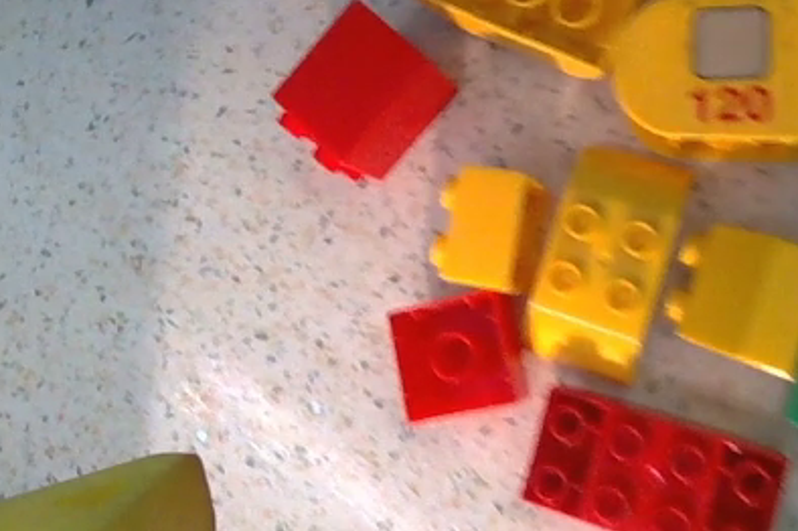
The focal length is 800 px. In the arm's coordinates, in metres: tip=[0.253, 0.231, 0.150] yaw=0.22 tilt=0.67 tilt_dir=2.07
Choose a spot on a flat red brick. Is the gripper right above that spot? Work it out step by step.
Flat red brick: at (659, 477)
Going straight down, the gripper lands at: (614, 409)
Error right in the picture ≈ 0.011 m
Error up in the picture ≈ -0.017 m
Picture right, in the arm's axes = (cos(yaw), sin(yaw)) = (cos(0.22), sin(0.22)) = (0.976, 0.218)
Picture up, in the arm's axes = (-sin(yaw), cos(yaw)) = (-0.218, 0.976)
Move = error right × picture right + error up × picture up = 0.011 × (0.976, 0.218) + (-0.017) × (-0.218, 0.976) = (0.014, -0.014) m
Target = tip + move = (0.253, 0.231) + (0.014, -0.014) = (0.267, 0.217) m
Distance to move = √(0.014² + (-0.014)²) = 0.01980 m
Lined up (within 0.02 m)? 0.01980 < 0.02, so yes
